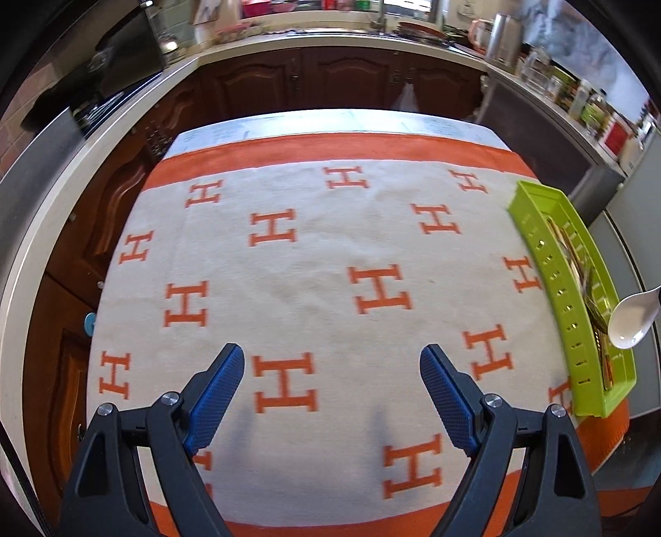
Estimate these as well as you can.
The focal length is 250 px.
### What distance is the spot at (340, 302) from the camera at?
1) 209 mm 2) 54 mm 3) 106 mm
1)

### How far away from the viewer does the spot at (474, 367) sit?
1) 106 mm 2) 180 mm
2)

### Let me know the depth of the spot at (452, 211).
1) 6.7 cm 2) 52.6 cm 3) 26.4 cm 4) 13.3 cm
3)

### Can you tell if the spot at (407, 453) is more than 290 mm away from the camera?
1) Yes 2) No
2)

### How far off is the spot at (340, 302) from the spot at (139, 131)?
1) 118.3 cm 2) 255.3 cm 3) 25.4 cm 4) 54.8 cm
4)

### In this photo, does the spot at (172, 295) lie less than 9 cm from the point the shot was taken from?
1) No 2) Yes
1)

